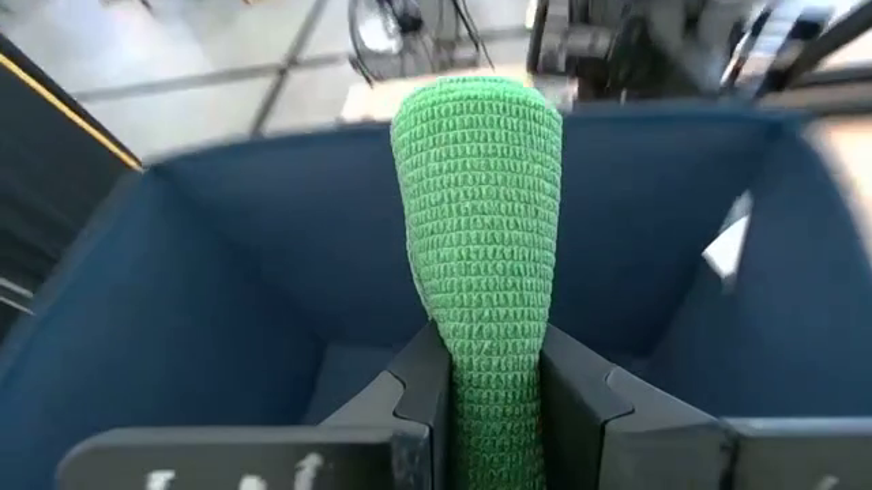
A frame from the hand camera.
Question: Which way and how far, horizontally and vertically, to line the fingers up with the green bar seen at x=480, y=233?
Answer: Left: 0.3 cm and up: 3.0 cm

